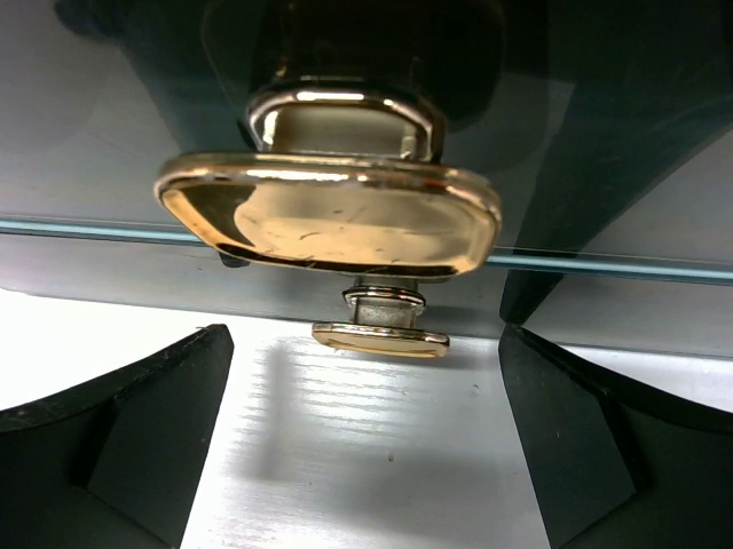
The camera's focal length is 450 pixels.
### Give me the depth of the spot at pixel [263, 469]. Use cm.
16

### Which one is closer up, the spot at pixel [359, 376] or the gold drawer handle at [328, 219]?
gold drawer handle at [328, 219]

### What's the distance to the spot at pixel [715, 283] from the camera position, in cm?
10

